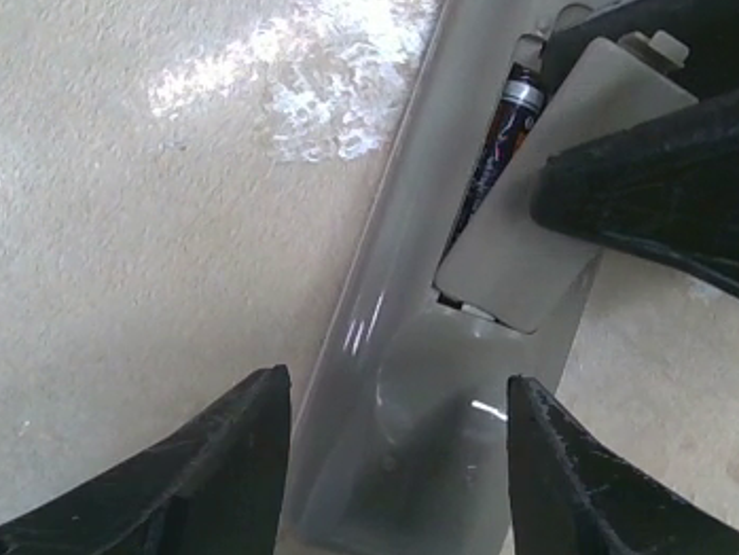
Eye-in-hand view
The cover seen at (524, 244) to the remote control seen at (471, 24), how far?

44 mm

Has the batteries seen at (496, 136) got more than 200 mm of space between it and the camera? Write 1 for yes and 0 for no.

0

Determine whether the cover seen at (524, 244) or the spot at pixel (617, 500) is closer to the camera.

the spot at pixel (617, 500)

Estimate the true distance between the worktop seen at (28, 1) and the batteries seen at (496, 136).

95 mm

